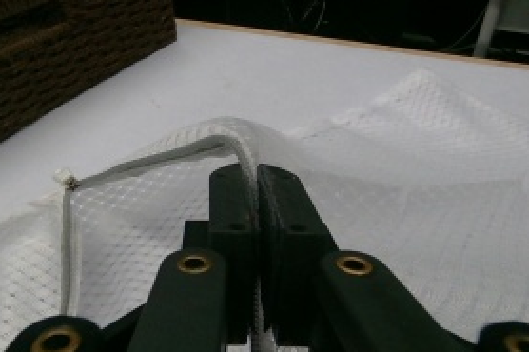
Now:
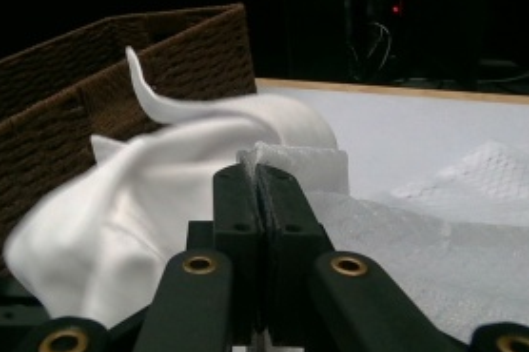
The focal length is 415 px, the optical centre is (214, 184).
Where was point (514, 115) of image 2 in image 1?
[412, 64]
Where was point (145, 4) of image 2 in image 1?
out of view
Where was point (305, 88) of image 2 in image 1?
[226, 30]
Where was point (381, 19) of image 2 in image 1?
out of view
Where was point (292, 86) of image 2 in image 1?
[213, 27]
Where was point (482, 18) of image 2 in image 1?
out of view
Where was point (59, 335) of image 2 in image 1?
on the gripper
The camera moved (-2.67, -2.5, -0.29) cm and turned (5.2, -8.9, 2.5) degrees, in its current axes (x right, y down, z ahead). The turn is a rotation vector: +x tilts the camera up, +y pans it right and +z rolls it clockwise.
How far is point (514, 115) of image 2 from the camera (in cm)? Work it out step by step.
Match in image 1: (412, 64)
Lens distortion: small
Without the rotation = (412, 64) rotated by (-5.2, 8.9, -2.5) degrees = (487, 85)
Disparity in y = 85 - 115 = -30 px
Pixels from centre = 85 - 184 = -99 px
Depth = (focal length * move down - pixels from centre * move ahead) / disparity = (415 * (-2.5) - (-99) * (-0.29)) / (-30) = (-1037.5 - 28.71) / (-30) = -1066.21 / (-30) = 35.5 cm
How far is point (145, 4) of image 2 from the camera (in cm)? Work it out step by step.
Match in image 1: out of view, so can't triangulate
Estimated depth ≈ 132.8 cm
